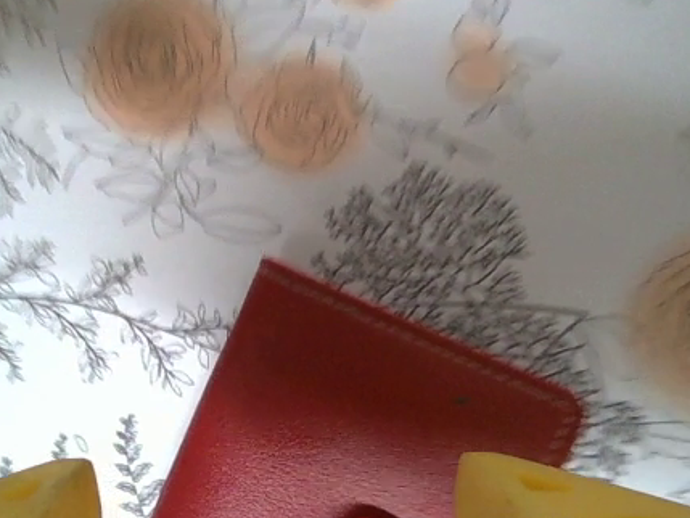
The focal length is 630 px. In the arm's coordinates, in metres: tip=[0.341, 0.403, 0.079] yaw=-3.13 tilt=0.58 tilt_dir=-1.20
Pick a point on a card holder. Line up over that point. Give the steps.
Card holder: at (346, 423)
Where the gripper would land: (321, 428)
Error right in the image ≈ 0.005 m
Error up in the image ≈ 0.001 m
Image right, in the arm's axes = (cos(yaw), sin(yaw)) = (cos(-3.13), sin(-3.13)) = (-1.000, -0.012)
Image up, in the arm's axes = (-sin(yaw), cos(yaw)) = (0.012, -1.000)
Move = error right * image right + error up * image up = 0.005 * (-1.000, -0.012) + 0.001 * (0.012, -1.000) = (-0.005, -0.001) m
Goal = tip + move = (0.341, 0.403) + (-0.005, -0.001) = (0.336, 0.402) m
Distance to move = sqrt((-0.005)^2 + (-0.001)^2) = 0.005 m
Lined up to begin with (within 0.02 m)? 0.005 < 0.02, so yes
